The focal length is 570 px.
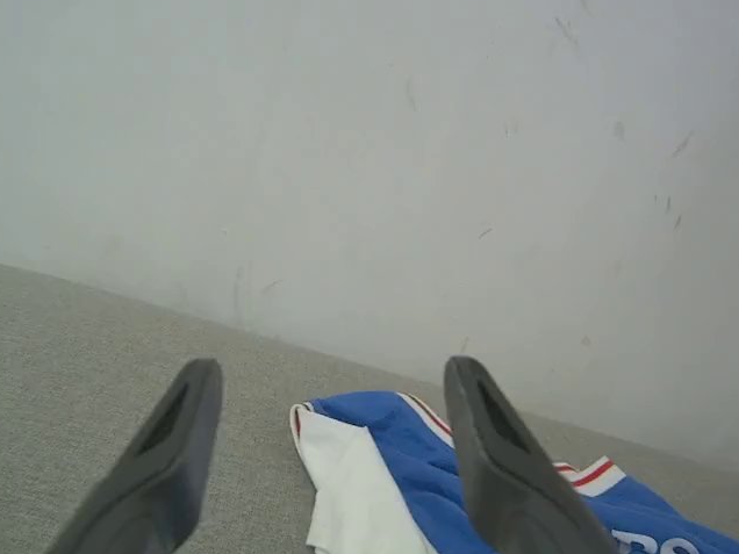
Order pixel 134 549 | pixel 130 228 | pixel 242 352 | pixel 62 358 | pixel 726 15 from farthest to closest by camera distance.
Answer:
pixel 130 228
pixel 726 15
pixel 242 352
pixel 62 358
pixel 134 549

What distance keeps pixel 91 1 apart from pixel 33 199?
214 mm

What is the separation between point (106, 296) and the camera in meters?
0.488

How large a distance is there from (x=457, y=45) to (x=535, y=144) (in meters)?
0.118

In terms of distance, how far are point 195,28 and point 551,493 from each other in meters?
0.573

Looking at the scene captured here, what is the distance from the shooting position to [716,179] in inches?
22.35

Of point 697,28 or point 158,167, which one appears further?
point 158,167

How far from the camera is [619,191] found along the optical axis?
22.70 inches

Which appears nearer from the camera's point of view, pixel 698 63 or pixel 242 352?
pixel 242 352

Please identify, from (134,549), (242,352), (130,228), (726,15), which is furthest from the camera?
(130,228)

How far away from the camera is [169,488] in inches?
2.96

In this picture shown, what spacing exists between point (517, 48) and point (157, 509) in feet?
1.794

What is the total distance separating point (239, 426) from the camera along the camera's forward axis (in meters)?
0.357

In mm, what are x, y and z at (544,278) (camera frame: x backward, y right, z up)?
(-613, 186, -2)

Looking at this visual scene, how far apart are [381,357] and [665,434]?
0.354 m

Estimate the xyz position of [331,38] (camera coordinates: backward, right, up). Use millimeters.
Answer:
(-545, -35, 218)

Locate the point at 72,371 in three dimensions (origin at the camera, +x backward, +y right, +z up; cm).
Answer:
(-36.6, -19.6, -6.2)

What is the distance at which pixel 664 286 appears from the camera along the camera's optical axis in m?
0.608

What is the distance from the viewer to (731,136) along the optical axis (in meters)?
0.553

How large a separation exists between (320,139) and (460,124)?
137mm

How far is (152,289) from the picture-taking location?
643 millimetres

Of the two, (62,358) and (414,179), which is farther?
(414,179)

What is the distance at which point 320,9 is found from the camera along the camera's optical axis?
21.13 inches
